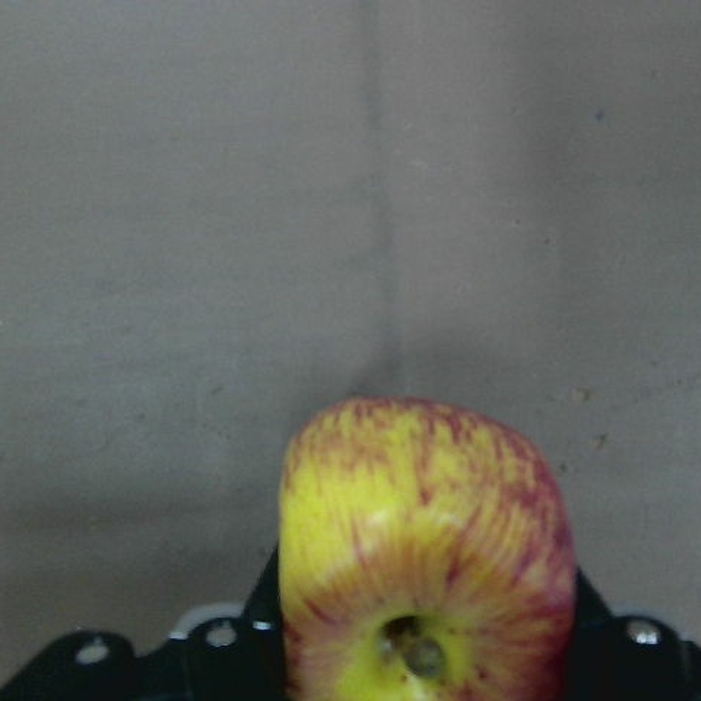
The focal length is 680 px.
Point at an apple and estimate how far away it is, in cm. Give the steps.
Location: (428, 562)
Edge pixels: (279, 549), (573, 549)
Span in pixels = 573 - 279 = 294 px
Real span ~ 5.5 cm
Distance = focal length * real span / span in pixels = 680 * 5.5 / 294 = 12.7 cm
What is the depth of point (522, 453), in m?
0.131
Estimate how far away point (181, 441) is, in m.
0.163
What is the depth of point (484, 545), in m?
0.117
